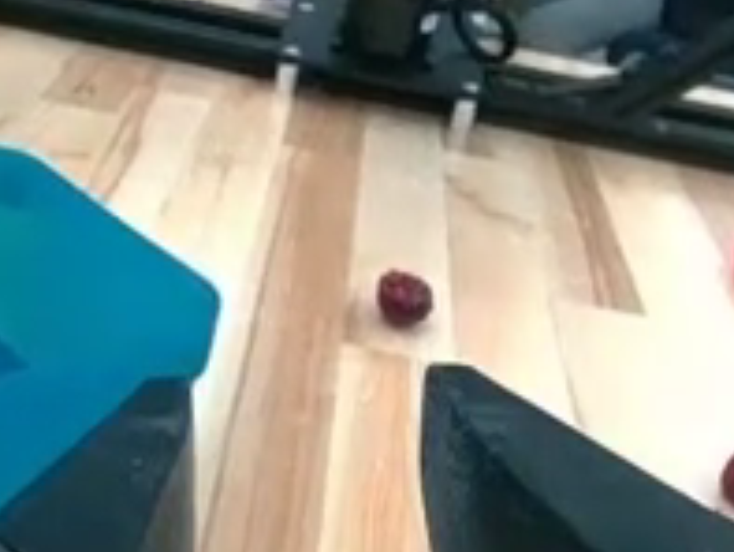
**Question:** Let me know the depth of the spot at pixel <214, 20>. Round it.
**Answer:** 79 centimetres, roughly.

**Question:** Assess if the spot at pixel <72, 397> is at a larger distance from the camera than the spot at pixel <288, 486>. (yes/no)
**Answer:** No.

**Question:** Work out how far the spot at pixel <266, 147> is from the camera's viewpoint. Round it.
**Answer:** Around 65 centimetres.

**Question:** Of the two, the spot at pixel <288, 516> and the spot at pixel <624, 151>, which is closest to the camera?
**Answer:** It's the spot at pixel <288, 516>.

